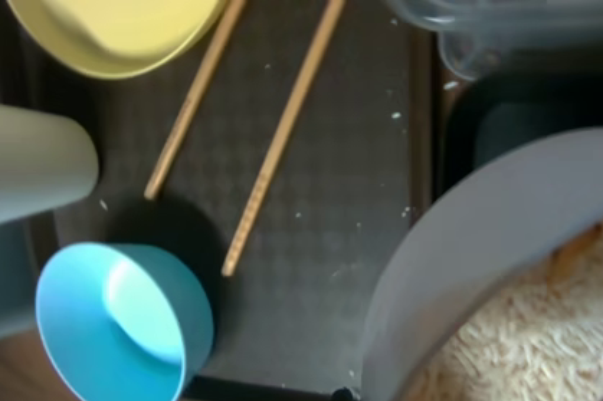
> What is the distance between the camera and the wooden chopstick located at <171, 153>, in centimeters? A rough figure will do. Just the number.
29
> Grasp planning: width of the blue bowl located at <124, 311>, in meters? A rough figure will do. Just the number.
0.12
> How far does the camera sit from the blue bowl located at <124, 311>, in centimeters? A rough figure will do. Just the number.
34
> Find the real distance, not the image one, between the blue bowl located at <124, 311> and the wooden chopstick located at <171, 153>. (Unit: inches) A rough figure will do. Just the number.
5
